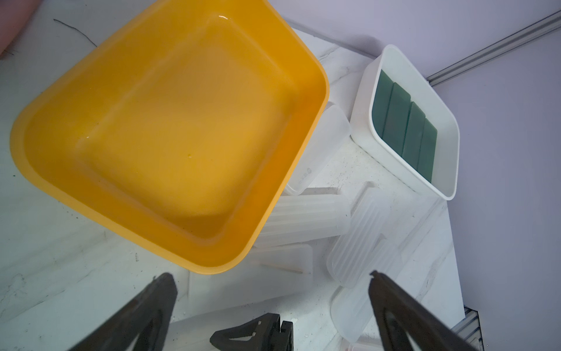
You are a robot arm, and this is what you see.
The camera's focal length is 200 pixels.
Where along the depth axis is the surface at (x=297, y=317), counting from the camera (millimetres)?
I'd say 341 millimeters.
Distance of the surface at (x=76, y=177) from the lens (millimetres)?
220 millimeters from the camera.
If I'm looking through this camera, how far away is the surface at (x=474, y=292) (millimetres)?
Roughly 627 millimeters from the viewpoint.
For this image, determine the depth of the surface at (x=79, y=56). [millimetres]
Depth: 250 millimeters.
If you stretched a string from the surface at (x=474, y=292) straight to the surface at (x=398, y=239), how long would it be (millimetres)?
About 408 millimeters apart.
Which one is farther, camera-wise: the surface at (x=87, y=58) or the surface at (x=470, y=296)?
The surface at (x=470, y=296) is further away.
The surface at (x=398, y=239) — depth (millimetres)?
Approximately 491 millimeters.
